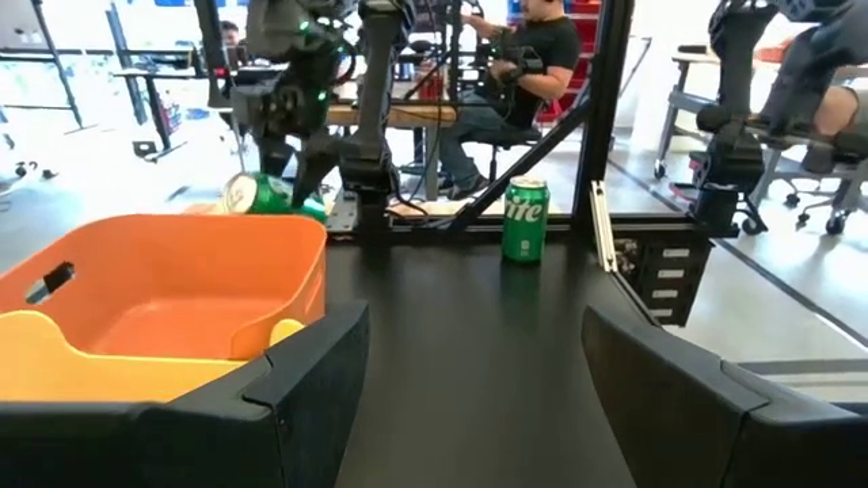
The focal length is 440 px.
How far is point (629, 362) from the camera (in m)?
0.085
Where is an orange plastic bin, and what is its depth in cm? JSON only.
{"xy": [155, 285], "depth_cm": 53.7}
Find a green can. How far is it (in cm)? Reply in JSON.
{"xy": [525, 198], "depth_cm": 63.2}
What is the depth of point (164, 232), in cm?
51.7
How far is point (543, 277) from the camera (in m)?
0.642
